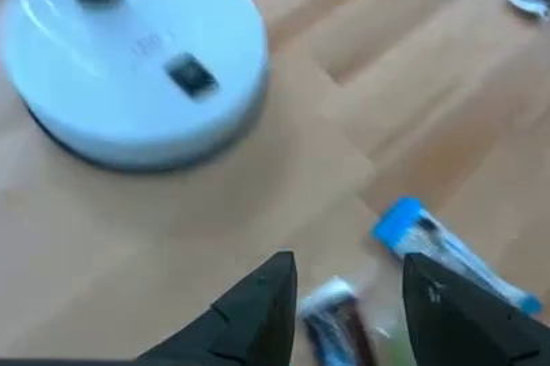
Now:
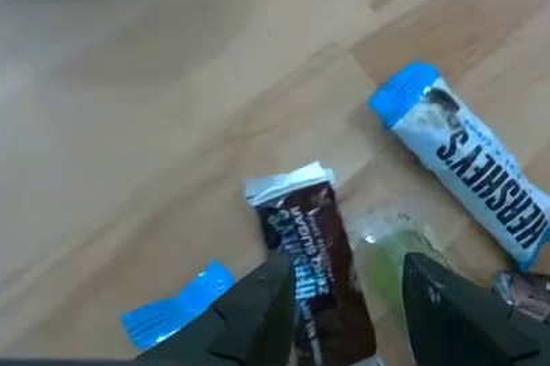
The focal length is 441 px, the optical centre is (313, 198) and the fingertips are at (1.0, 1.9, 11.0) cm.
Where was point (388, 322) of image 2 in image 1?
out of view
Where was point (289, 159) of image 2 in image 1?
[321, 277]
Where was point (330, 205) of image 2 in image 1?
[353, 311]
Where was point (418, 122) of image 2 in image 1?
[411, 243]
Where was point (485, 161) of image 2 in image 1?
[463, 268]
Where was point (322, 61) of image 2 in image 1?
[338, 203]
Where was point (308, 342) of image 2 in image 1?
out of view
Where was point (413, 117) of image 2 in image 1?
[406, 239]
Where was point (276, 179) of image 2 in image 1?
[313, 292]
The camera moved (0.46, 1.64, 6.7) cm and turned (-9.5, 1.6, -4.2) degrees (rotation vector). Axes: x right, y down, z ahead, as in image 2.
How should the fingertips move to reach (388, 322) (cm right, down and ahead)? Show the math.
Match in image 1: out of view, so can't triangulate
Depth by eye ≈ 15.4 cm
Right of the camera = (x − centre x) × depth / focal length = (388 − 313) × 15.4 / 441 = 2.6 cm
Down from the camera = (y − centre y) × depth / focal length = (322 − 198) × 15.4 / 441 = 4.3 cm
Offset = (right, down, depth) − fingertips = (2.6, 4.3, 15.4) − (1.0, 1.9, 11.0) = (1.6, 2.4, 4.4) cm
Between the fingers? no
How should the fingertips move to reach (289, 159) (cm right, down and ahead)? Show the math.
Match in image 1: (321, 277)
Lens distortion: small
Without the rotation = (321, 277) rotated by (9.5, -1.6, 4.2) degrees = (306, 203)
Parallax in y = 203 − 159 = 44 px
Pixels from centre = 203 − 198 = 5 px
Depth = (focal length × move down − pixels from centre × move ahead) / parallax = (441 × 1.64 − 5 × 6.7) / 44 = (723.24 − 33.5) / 44 = 689.74 / 44 = 15.7 cm
Right of the camera = (x − centre x) × depth / focal length = (289 − 313) × 15.7 / 441 = -0.9 cm
Down from the camera = (y − centre y) × depth / focal length = (159 − 198) × 15.7 / 441 = -1.4 cm
Offset = (right, down, depth) − fingertips = (-0.9, -1.4, 15.7) − (1.0, 1.9, 11.0) = (-1.9, -3.3, 4.7) cm
Between the fingers? no
